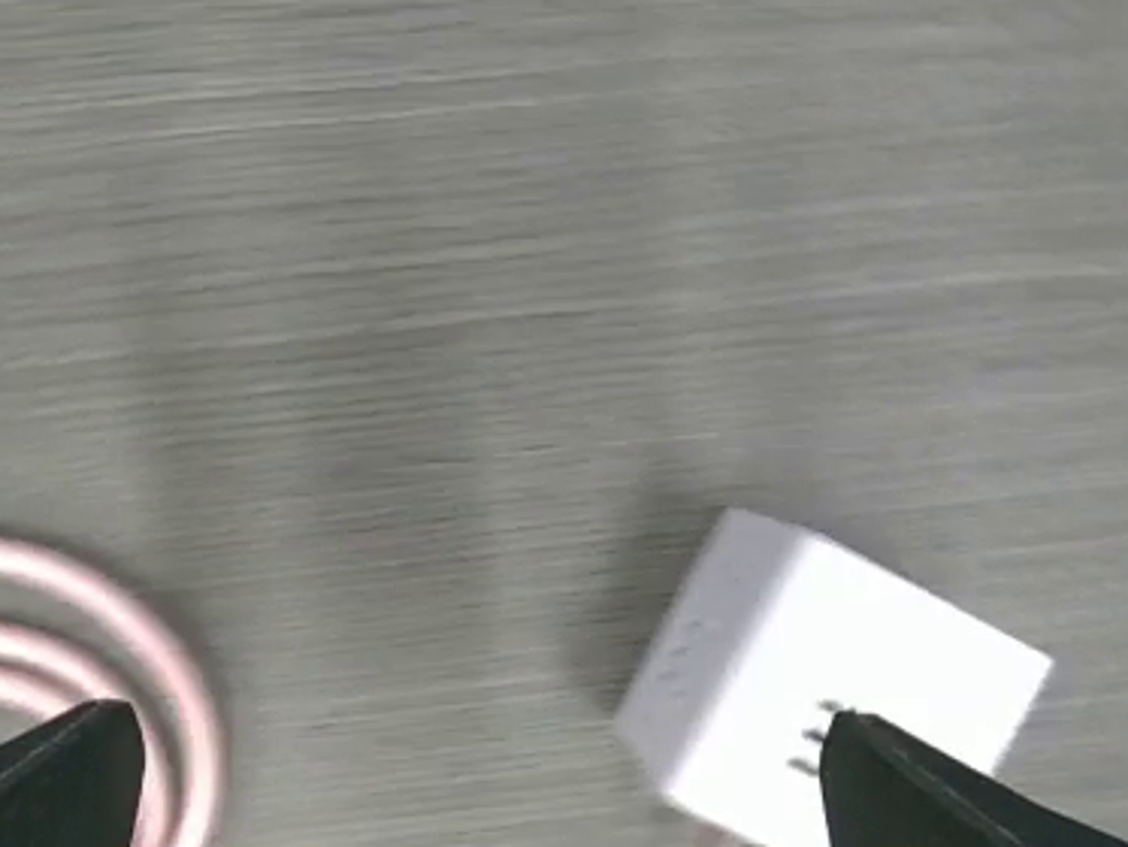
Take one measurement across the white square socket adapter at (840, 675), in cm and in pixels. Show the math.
Physical size ≈ 5.8 cm
Endpoints: (751, 842), (894, 576)
Size in pixels = sqrt((894 - 751)^2 + (842 - 576)^2) = 302 px
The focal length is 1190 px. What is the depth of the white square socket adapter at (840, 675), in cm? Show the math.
Distance from the camera = focal length * physical size / size in pixels = 1190 * 5.8 / 302 = 22.9 cm
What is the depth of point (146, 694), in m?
0.28
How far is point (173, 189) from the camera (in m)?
0.26
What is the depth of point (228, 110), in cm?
25.8
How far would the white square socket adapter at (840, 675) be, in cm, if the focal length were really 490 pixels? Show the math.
Distance from the camera = focal length * physical size / size in pixels = 490 * 5.8 / 302 = 9.4 cm
